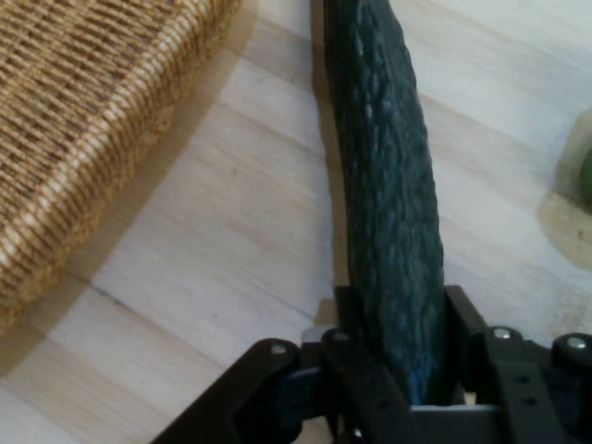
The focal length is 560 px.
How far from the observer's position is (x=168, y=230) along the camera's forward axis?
8.95 inches

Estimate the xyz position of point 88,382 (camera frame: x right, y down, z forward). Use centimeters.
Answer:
(-7.6, 5.9, 20.7)

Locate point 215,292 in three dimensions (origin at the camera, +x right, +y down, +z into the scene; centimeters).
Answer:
(-3.1, 2.8, 21.8)

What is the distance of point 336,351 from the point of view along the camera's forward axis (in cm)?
12.7

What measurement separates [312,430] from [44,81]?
18.1 cm

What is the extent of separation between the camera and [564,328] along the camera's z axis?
21.3 centimetres

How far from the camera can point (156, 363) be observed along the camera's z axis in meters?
0.21

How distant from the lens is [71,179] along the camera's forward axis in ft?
0.50

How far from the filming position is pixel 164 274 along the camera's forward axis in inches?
8.69

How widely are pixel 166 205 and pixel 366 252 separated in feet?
0.33

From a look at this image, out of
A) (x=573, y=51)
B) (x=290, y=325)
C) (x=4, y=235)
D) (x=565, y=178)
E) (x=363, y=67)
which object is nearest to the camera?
(x=4, y=235)

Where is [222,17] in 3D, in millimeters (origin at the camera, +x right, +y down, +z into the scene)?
(-25, -69, 189)

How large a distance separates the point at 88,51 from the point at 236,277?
12.1 cm

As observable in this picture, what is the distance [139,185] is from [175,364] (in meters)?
0.08

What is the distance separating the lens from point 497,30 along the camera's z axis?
26.1 cm

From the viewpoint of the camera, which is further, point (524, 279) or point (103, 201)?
point (524, 279)

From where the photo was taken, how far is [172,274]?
0.22m

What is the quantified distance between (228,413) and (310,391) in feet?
0.11

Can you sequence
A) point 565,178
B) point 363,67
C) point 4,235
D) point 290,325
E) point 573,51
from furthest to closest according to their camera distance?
1. point 573,51
2. point 565,178
3. point 290,325
4. point 363,67
5. point 4,235

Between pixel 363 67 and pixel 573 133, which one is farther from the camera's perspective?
pixel 573 133

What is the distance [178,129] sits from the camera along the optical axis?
244 mm

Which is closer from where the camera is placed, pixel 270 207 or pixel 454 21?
pixel 270 207

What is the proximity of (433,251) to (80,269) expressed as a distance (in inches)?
5.43
